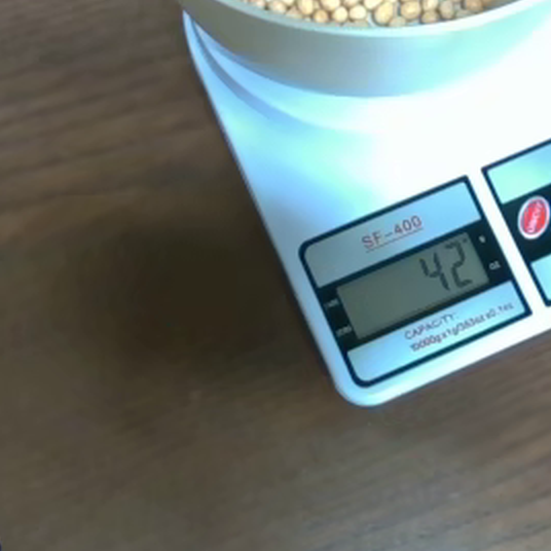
Would turning the camera to the left make the grey display drift toward the edge of the frame?
Yes.
In normalised coordinates running from -1 at the right edge to +1 at the left edge, is the grey display's horizontal coordinate positive or negative?
Negative.
